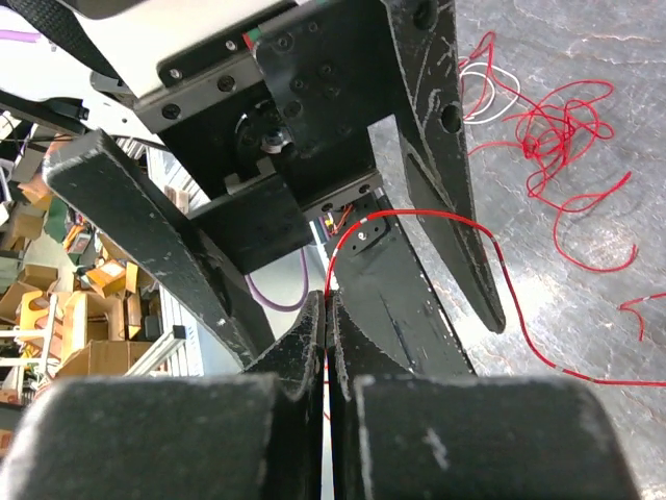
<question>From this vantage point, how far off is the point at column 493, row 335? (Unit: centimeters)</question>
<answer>Approx. 39.5 cm.</answer>
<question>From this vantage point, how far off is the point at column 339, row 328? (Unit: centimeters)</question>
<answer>Approx. 10.2 cm.</answer>
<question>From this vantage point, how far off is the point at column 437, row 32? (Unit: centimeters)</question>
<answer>Approx. 12.1 cm.</answer>
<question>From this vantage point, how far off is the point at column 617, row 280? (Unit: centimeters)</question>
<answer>Approx. 33.4 cm.</answer>
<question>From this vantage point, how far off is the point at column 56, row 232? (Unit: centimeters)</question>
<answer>Approx. 382.8 cm.</answer>
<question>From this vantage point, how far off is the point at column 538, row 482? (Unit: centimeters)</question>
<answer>Approx. 2.9 cm.</answer>
